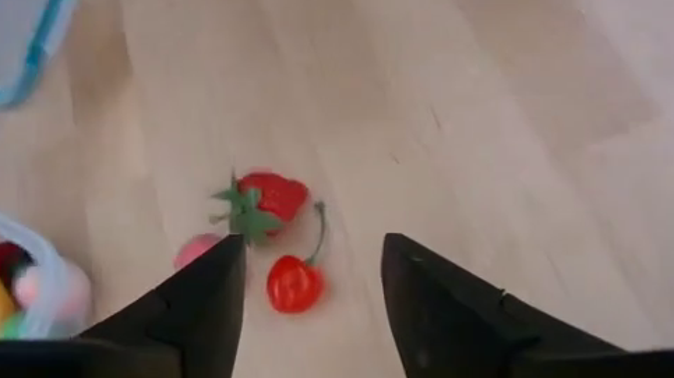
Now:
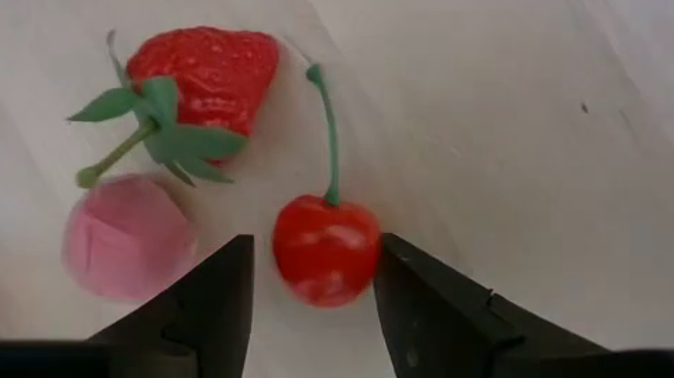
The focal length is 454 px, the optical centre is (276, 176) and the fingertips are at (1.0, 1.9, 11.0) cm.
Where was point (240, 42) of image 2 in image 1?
[291, 184]
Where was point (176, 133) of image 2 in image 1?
[253, 213]
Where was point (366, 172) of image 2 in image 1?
[332, 256]
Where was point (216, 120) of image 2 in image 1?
[273, 213]
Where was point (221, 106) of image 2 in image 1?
[277, 207]
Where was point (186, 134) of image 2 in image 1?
[258, 215]
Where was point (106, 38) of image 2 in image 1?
[231, 168]
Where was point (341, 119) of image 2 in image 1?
[327, 229]
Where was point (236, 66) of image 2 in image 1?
[287, 193]
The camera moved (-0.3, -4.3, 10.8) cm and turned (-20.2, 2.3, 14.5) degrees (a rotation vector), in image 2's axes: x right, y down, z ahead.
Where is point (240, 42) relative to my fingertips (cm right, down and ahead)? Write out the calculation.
In image 1: (291, 184)
Lens distortion: small
With the camera's turn undone = (291, 184) rotated by (20.2, -2.3, -14.5) degrees = (254, 18)
Parallax in y = 18 - 42 = -24 px
Pixels from centre = 18 - 176 = -158 px
Depth = (focal length × move down - pixels from centre × move ahead) / parallax = (454 × (-4.3) - (-158) × 10.8) / (-24) = (-1952.2 - (-1706.4)) / (-24) = -245.8 / (-24) = 10.2 cm
Right of the camera = (x - centre x) × depth / focal length = (240 - 276) × 10.2 / 454 = -0.8 cm
Down from the camera = (y - centre y) × depth / focal length = (42 - 176) × 10.2 / 454 = -3.0 cm
Offset = (right, down, depth) - fingertips = (-0.8, -3.0, 10.2) - (1.0, 1.9, 11.0) = (-1.8, -4.9, -0.8) cm
Would the fingertips close on that exact spot? no
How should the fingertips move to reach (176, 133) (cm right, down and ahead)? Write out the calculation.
In image 1: (253, 213)
Lens distortion: small
With the camera's turn undone = (253, 213) rotated by (20.2, -2.3, -14.5) degrees = (223, 59)
Parallax in y = 59 - 133 = -74 px
Pixels from centre = 59 - 176 = -117 px
Depth = (focal length × move down - pixels from centre × move ahead) / parallax = (454 × (-4.3) - (-117) × 10.8) / (-74) = (-1952.2 - (-1263.6)) / (-74) = -688.6 / (-74) = 9.3 cm
Right of the camera = (x - centre x) × depth / focal length = (176 - 276) × 9.3 / 454 = -2.0 cm
Down from the camera = (y - centre y) × depth / focal length = (133 - 176) × 9.3 / 454 = -0.9 cm
Offset = (right, down, depth) - fingertips = (-2.0, -0.9, 9.3) - (1.0, 1.9, 11.0) = (-3.0, -2.8, -1.7) cm
Would the fingertips close on that exact spot? no
